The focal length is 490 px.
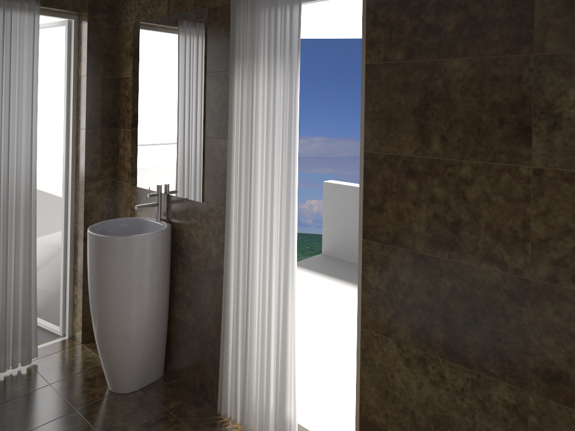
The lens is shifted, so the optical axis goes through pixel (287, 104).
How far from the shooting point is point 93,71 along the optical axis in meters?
3.27

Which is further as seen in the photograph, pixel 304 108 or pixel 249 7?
pixel 304 108

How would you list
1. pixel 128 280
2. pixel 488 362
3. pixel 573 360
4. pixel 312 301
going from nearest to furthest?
pixel 573 360
pixel 488 362
pixel 128 280
pixel 312 301

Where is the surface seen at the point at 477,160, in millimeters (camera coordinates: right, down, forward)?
(648, 193, 1660)

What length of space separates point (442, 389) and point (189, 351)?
1553 mm

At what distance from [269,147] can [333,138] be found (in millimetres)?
14416

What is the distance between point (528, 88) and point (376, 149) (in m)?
0.61

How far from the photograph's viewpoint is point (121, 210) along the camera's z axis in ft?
10.8

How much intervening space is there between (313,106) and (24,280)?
14052mm

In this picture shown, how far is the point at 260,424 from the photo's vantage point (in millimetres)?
2275

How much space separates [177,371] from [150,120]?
1.49 m

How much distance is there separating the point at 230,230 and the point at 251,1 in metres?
1.15

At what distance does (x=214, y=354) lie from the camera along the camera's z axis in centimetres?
260

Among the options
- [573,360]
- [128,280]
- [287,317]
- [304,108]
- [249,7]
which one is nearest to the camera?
[573,360]

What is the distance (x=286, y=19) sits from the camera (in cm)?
224

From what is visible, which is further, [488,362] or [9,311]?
[9,311]

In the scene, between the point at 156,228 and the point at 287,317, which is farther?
the point at 156,228

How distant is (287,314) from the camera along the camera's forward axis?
7.17ft

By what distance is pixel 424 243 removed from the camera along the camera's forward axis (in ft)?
5.86

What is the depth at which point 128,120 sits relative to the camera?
3.25 metres

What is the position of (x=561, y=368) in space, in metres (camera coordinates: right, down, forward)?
(0.83, 0.81, 1.48)

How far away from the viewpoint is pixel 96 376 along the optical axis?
9.34 ft

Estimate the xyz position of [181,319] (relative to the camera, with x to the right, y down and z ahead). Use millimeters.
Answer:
(-616, 1250, 2811)
